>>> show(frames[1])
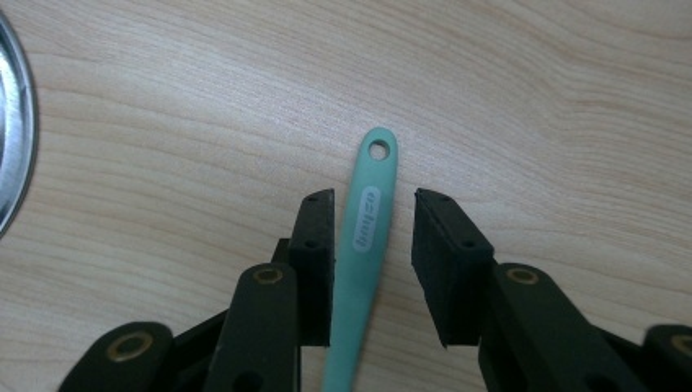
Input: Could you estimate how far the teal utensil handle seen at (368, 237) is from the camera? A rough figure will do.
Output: The distance between the camera and the teal utensil handle seen at (368, 237) comes out to 135 mm.
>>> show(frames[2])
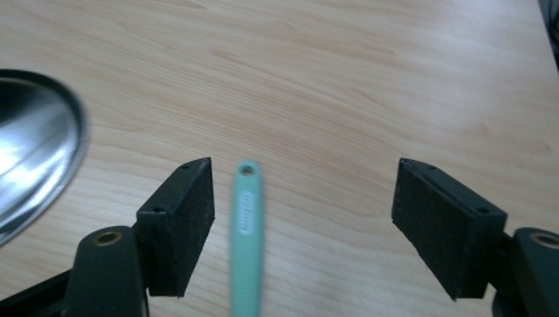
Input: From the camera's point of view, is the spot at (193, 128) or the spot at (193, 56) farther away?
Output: From the camera's viewpoint, the farther of the spot at (193, 56) and the spot at (193, 128) is the spot at (193, 56).
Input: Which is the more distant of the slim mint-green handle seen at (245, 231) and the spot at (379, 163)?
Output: Given the slim mint-green handle seen at (245, 231) and the spot at (379, 163), the farther one from the lens is the spot at (379, 163).
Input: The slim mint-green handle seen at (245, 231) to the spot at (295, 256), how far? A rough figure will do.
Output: The slim mint-green handle seen at (245, 231) and the spot at (295, 256) are 29 mm apart.
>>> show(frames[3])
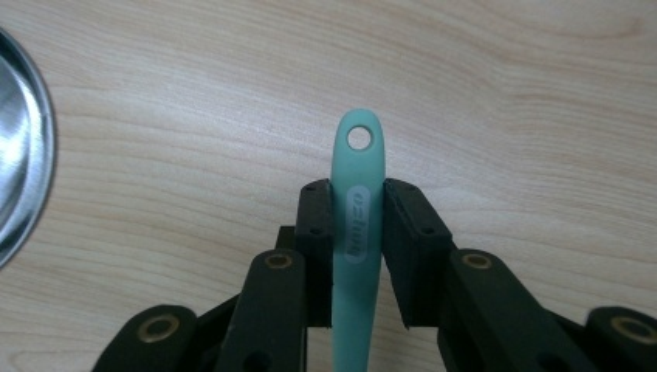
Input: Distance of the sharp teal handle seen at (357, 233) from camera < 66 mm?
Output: no
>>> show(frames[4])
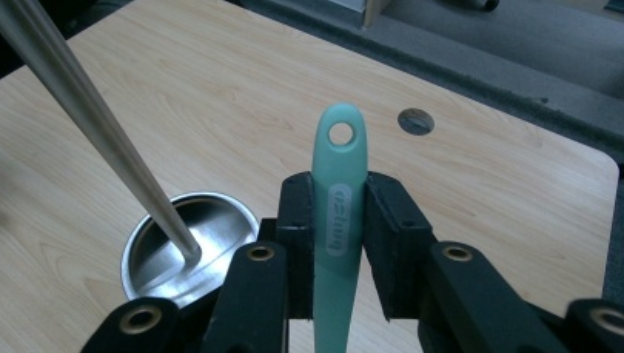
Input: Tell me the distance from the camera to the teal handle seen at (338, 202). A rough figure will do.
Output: The depth of the teal handle seen at (338, 202) is 101 mm.
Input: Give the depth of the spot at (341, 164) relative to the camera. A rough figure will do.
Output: The spot at (341, 164) is at a depth of 97 mm.
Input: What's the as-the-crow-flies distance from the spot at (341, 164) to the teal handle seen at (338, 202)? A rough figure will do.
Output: As the crow flies, the spot at (341, 164) to the teal handle seen at (338, 202) is 12 mm.
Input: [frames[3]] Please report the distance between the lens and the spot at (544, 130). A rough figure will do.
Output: Relative to the camera, the spot at (544, 130) sits at a depth of 147 mm.
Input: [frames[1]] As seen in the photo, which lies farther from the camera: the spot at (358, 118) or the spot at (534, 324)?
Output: Of the spot at (358, 118) and the spot at (534, 324), the one with the larger depth is the spot at (358, 118).
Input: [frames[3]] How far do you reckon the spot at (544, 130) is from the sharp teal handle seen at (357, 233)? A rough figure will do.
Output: Going straight from the spot at (544, 130) to the sharp teal handle seen at (357, 233) covers 104 mm.
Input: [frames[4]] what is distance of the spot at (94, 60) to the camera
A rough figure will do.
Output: Measured from the camera, the spot at (94, 60) is 518 mm away.
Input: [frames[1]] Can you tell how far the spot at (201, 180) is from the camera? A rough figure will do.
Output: The camera sees the spot at (201, 180) at a depth of 140 mm.
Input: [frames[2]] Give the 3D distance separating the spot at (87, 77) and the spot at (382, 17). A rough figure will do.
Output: The distance from the spot at (87, 77) to the spot at (382, 17) is 260 mm.
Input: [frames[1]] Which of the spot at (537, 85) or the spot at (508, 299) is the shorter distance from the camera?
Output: Of the spot at (537, 85) and the spot at (508, 299), nearest the camera position is the spot at (508, 299).
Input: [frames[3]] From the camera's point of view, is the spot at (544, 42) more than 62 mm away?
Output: yes
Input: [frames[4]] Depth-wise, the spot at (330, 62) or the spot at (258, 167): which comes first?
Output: Depth-wise, of the spot at (330, 62) and the spot at (258, 167), the nearer is the spot at (258, 167).
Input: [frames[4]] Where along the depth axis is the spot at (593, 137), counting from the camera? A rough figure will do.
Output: The spot at (593, 137) lies at roughly 1264 mm from the camera.
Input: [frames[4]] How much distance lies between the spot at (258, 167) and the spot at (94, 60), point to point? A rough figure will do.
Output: The 3D distance between the spot at (258, 167) and the spot at (94, 60) comes to 338 mm.
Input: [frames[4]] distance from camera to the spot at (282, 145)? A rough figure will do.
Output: The depth of the spot at (282, 145) is 432 mm.
